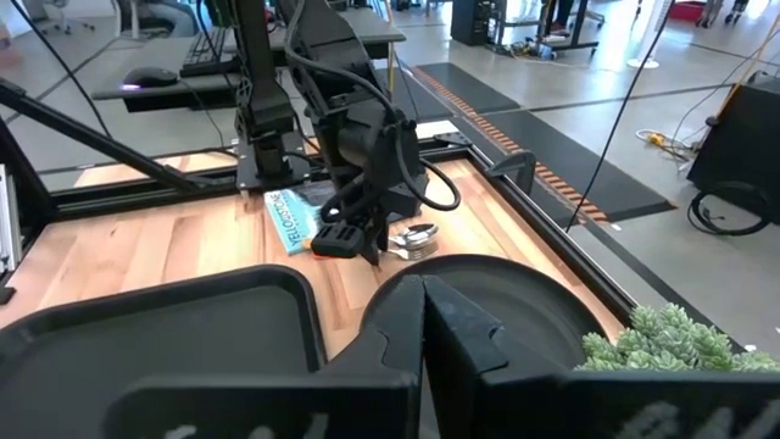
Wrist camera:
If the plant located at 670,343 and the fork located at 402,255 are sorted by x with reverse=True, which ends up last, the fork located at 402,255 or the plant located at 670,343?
The fork.
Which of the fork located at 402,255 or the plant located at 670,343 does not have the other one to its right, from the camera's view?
The plant.
